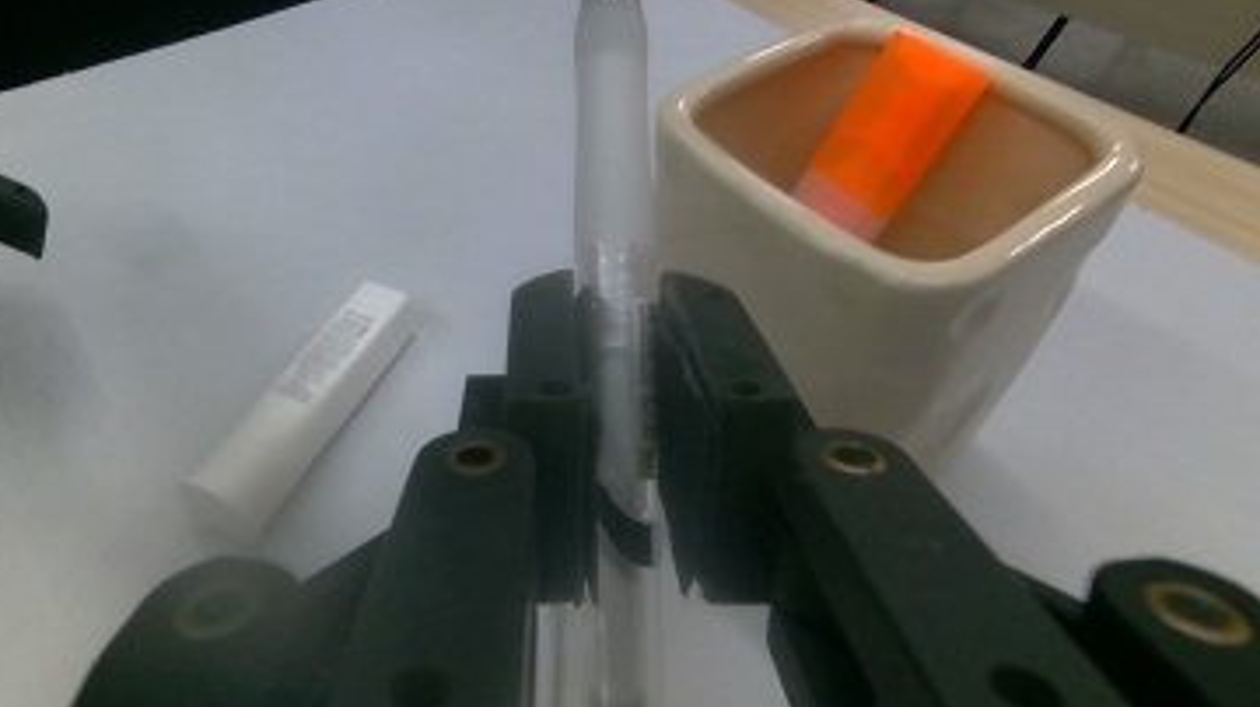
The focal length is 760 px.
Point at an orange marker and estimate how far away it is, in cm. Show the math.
Position in the image: (922, 89)
Edge pixels: (848, 108), (929, 162)
Size in pixels = √((929 − 848)² + (162 − 108)²) = 97 px
Real size ≈ 2.3 cm
Depth = focal length × real size / size in pixels = 760 × 2.3 / 97 = 18.0 cm
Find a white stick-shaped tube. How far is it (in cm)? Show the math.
Position in the image: (257, 463)
Edge pixels: (205, 527), (405, 302)
Size in pixels = √((405 − 205)² + (527 − 302)²) = 301 px
Real size ≈ 8.9 cm
Depth = focal length × real size / size in pixels = 760 × 8.9 / 301 = 22.5 cm
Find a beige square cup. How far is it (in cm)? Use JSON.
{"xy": [901, 320], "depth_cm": 13.5}
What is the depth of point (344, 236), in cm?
30.8
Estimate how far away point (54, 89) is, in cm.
40.2
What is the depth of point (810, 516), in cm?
6.3
